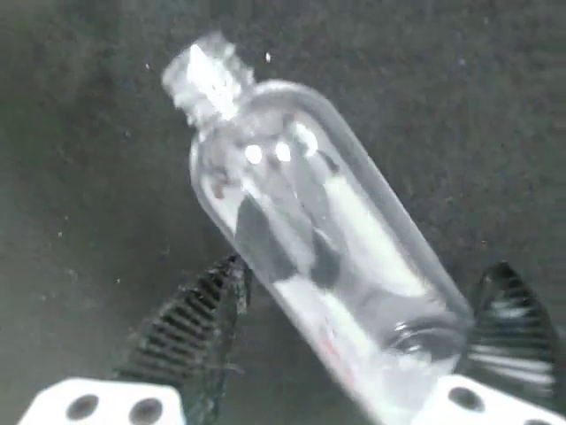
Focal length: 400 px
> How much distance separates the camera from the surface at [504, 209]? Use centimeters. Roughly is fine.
13 centimetres or so.
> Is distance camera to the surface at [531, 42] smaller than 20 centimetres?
yes
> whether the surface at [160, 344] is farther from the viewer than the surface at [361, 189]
no
